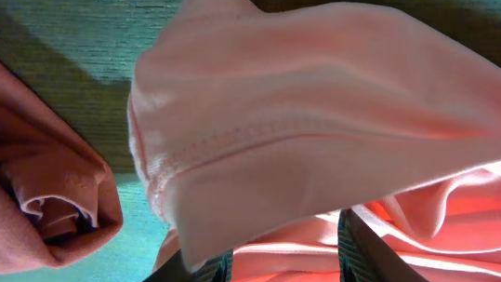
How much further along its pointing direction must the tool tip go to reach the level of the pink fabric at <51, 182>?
1.7 cm
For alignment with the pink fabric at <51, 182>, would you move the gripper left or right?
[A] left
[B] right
[A] left
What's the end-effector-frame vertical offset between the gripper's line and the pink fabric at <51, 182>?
up by 0.3 cm
